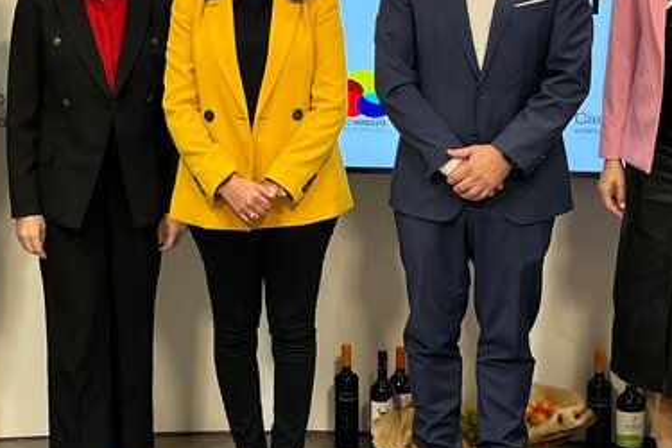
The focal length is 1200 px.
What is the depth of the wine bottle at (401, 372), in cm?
373.8
